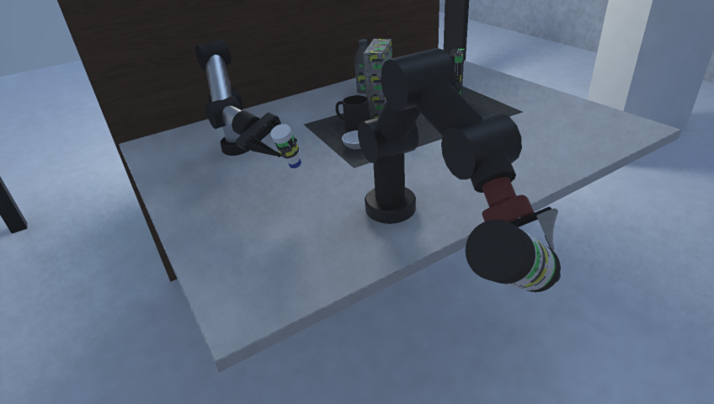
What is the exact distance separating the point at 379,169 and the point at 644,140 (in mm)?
789

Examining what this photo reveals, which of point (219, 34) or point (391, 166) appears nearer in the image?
point (391, 166)

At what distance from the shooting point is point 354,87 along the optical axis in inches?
69.27

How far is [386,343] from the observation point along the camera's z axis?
1.537 metres

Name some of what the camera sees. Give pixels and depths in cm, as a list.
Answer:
- mug (354, 111): 139.1 cm
- box (374, 71): 142.1 cm
- bottle (286, 145): 101.5 cm

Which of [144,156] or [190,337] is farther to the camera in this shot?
[190,337]

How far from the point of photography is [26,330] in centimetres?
170.2

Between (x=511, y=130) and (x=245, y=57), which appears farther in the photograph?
(x=245, y=57)

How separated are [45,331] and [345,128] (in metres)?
1.326

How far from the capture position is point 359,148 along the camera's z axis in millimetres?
1321

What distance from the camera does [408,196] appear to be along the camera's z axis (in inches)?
41.43

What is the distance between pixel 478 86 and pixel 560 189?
2.299ft

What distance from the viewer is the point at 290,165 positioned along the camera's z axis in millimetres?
1077

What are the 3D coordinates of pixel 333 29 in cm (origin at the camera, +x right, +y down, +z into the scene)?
(-9.0, -64.8, 175.1)

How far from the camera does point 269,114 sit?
111.5cm

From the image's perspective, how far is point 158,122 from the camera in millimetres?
1565

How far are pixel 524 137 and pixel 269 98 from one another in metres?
0.926

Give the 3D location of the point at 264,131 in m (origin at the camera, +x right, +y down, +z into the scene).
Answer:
(-0.218, -0.166, 1.097)
